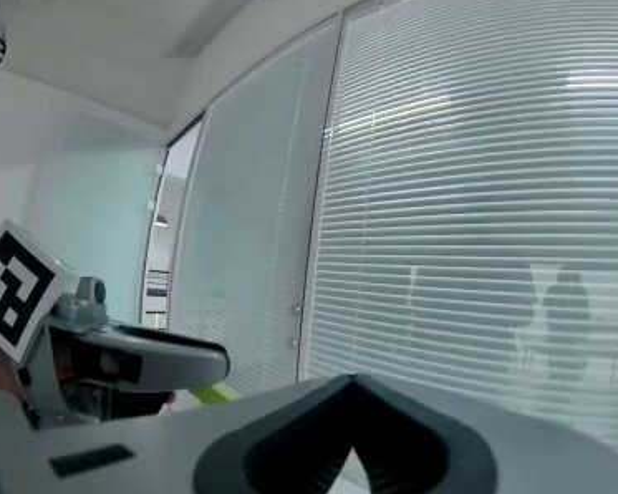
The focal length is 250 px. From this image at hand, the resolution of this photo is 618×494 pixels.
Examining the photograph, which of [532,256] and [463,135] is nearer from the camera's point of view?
[532,256]

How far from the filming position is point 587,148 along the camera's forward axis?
28.3 cm

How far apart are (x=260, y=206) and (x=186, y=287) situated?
730mm

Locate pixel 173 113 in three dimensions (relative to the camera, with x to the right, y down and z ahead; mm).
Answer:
(-1446, -1349, 2371)

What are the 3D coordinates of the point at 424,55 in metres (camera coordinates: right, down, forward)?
(0.307, -0.566, 0.572)

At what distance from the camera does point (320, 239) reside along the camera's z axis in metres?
0.717

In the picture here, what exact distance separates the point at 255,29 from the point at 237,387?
6.973 feet

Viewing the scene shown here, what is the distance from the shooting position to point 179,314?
4.546 feet

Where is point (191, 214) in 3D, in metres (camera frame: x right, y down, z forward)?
(-0.693, -0.187, 1.459)

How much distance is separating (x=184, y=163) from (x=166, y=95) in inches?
34.32

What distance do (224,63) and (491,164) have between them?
2027mm

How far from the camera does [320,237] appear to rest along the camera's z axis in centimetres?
71.9

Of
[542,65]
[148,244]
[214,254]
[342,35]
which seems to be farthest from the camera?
[148,244]

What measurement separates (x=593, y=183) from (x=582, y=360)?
0.341m

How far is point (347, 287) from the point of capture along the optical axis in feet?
2.059

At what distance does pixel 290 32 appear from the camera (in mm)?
1117

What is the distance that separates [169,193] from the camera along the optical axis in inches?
95.48

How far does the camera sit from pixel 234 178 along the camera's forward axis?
1.147m

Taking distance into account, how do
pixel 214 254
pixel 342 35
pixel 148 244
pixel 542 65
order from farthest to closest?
1. pixel 148 244
2. pixel 214 254
3. pixel 342 35
4. pixel 542 65

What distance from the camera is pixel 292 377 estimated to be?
713 millimetres

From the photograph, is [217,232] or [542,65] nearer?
[542,65]

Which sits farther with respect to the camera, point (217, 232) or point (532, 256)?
point (217, 232)

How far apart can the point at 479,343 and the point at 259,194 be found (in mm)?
873
